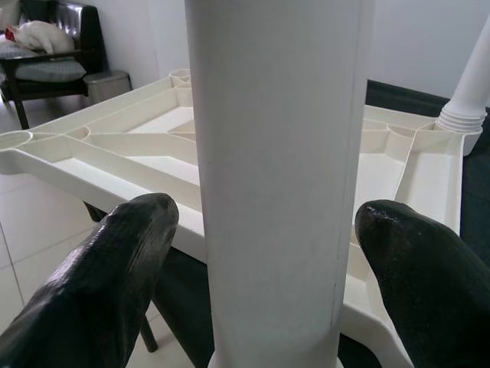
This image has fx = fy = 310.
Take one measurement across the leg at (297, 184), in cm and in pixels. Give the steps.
Real size: about 3.8 cm
Edge pixels: (200, 184), (355, 184)
Size in pixels = 355 - 200 = 155 px
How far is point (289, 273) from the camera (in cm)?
7.7
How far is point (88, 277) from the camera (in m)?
0.057
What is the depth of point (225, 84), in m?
0.064
